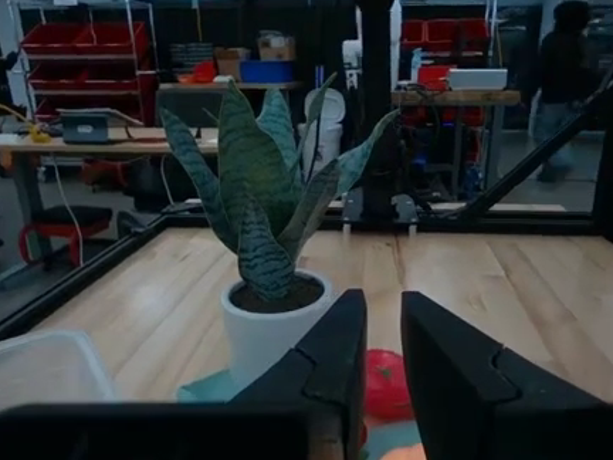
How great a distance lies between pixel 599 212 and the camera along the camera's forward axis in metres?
0.71

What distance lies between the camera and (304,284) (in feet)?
1.32

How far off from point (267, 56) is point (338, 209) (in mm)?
4813

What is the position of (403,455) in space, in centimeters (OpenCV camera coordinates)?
(5.7, 13.2, 26.3)

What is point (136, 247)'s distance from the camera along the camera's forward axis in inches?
28.36

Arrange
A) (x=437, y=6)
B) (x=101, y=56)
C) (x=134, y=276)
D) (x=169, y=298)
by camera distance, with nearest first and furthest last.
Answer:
1. (x=169, y=298)
2. (x=134, y=276)
3. (x=437, y=6)
4. (x=101, y=56)

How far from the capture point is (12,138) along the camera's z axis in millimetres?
2788

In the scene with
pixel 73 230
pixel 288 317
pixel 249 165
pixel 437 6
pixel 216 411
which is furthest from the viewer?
pixel 437 6

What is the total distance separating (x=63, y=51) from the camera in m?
5.04

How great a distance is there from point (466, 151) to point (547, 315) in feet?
10.82

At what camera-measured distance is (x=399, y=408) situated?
33.4 cm

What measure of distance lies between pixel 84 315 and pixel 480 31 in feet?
15.32

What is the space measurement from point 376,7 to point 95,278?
1.710 ft

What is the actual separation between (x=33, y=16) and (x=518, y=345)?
19.693 feet

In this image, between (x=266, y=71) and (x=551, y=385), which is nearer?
(x=551, y=385)

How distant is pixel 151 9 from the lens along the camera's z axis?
5058mm

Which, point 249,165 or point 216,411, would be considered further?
point 249,165

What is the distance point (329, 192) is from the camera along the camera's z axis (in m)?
0.35

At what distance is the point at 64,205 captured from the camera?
3.35 metres

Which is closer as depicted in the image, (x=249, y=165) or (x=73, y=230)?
(x=249, y=165)

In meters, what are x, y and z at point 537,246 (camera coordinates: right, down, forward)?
(0.355, 0.025, 0.680)

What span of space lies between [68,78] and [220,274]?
18.036 feet

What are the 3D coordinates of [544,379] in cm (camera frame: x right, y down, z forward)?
(3.3, 2.1, 6.1)
